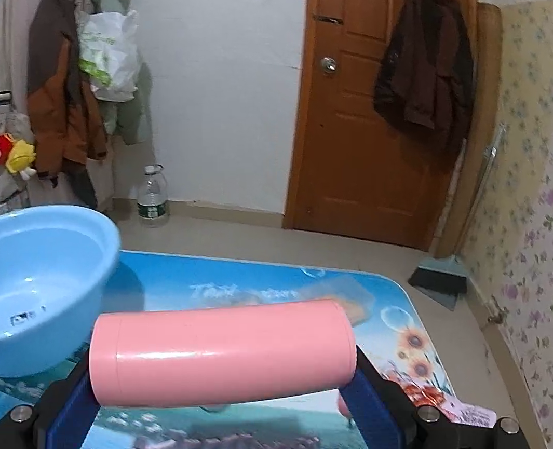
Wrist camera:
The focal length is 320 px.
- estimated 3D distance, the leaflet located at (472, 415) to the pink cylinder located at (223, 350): 317 mm
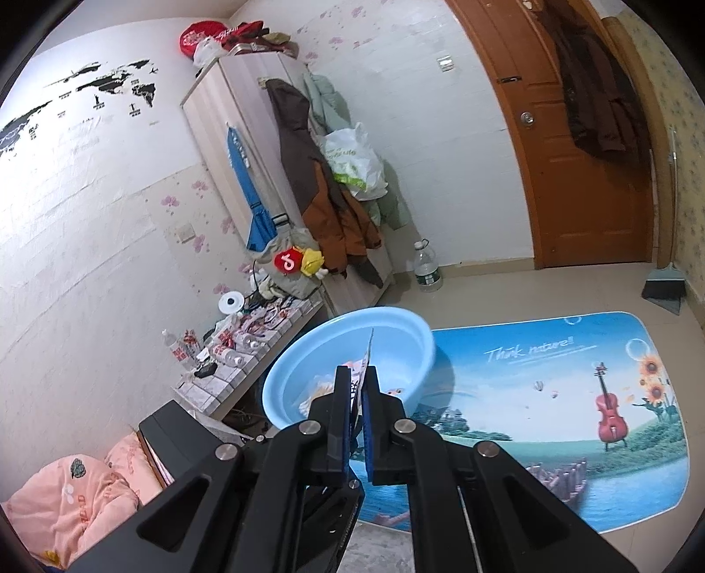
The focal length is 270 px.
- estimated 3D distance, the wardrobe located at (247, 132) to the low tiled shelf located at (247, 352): 955 mm
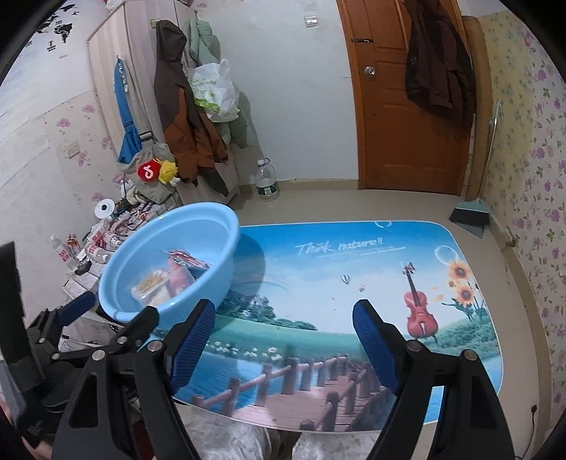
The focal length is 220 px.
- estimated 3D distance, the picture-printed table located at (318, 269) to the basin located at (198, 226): 232 mm
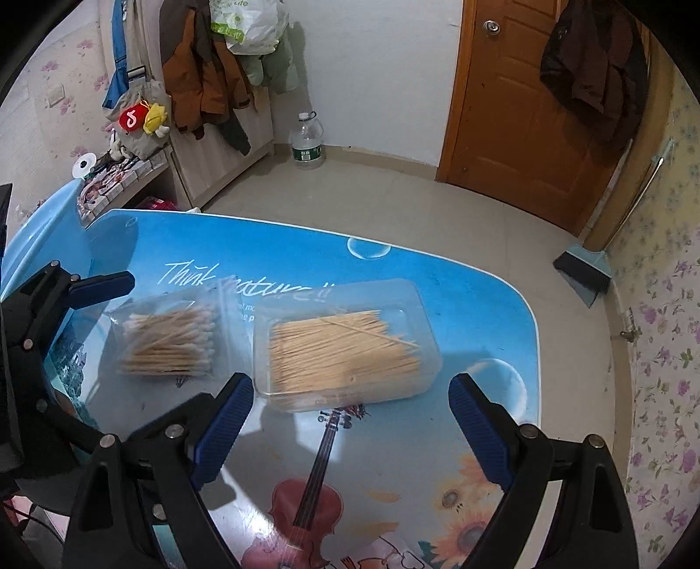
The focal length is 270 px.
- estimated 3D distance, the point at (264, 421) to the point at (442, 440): 98 mm
